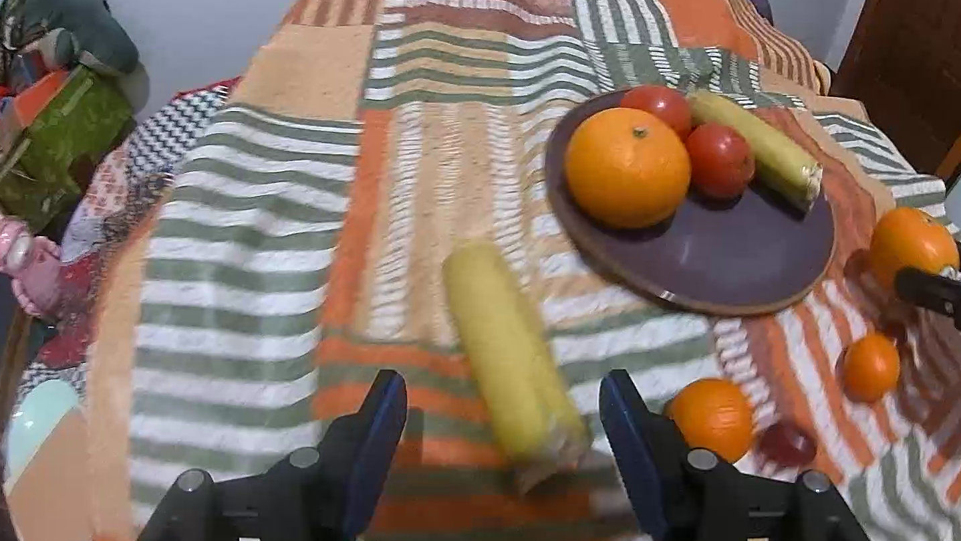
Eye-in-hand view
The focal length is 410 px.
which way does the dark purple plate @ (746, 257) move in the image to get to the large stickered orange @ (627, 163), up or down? Up
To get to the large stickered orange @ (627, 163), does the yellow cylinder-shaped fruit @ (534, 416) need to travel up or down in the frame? Up
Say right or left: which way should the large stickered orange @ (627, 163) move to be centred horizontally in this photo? Left
